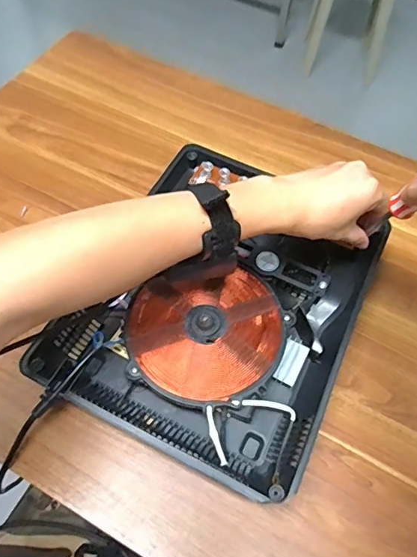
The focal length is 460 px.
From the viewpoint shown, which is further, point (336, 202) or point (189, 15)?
point (189, 15)

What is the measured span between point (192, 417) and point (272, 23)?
81.25 inches

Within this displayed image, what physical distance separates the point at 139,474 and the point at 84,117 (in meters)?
0.50

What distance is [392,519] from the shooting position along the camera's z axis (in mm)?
426

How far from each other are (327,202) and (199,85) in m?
0.40

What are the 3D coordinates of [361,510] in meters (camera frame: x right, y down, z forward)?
(0.143, 0.215, 0.429)

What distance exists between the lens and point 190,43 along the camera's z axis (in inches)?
88.21

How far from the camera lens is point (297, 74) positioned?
202.3 centimetres

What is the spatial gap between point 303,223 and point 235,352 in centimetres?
14.1

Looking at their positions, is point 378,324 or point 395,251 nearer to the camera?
point 378,324

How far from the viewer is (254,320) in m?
0.46

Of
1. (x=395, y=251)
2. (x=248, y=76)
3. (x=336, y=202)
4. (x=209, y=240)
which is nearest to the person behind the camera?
(x=209, y=240)

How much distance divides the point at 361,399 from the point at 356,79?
1742 millimetres

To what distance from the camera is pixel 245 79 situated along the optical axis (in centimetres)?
216.8

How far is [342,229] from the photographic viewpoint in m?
0.43

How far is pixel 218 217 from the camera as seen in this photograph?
1.189 ft

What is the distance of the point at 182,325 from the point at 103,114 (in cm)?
38.8

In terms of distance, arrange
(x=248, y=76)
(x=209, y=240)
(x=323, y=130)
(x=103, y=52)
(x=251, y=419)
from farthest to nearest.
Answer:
(x=248, y=76), (x=103, y=52), (x=323, y=130), (x=251, y=419), (x=209, y=240)

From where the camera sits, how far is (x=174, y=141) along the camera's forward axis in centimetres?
66.8

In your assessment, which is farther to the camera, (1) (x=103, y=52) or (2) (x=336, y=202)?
(1) (x=103, y=52)

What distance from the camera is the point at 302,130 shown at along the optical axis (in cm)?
67.9

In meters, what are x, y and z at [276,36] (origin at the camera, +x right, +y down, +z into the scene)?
(0.304, -1.077, 2.033)

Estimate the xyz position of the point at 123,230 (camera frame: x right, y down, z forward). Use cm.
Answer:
(-6.0, -3.4, 32.4)
